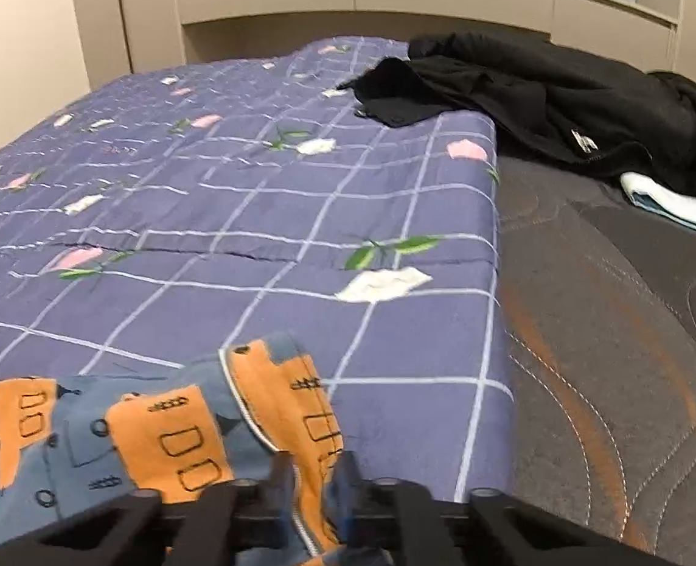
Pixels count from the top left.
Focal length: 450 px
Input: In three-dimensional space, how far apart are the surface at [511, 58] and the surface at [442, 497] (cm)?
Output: 69.1
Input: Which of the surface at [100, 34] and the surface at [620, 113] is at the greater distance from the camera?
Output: surface at [100, 34]
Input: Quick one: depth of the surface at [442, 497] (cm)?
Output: 15.2
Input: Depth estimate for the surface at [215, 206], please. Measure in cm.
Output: 36.5
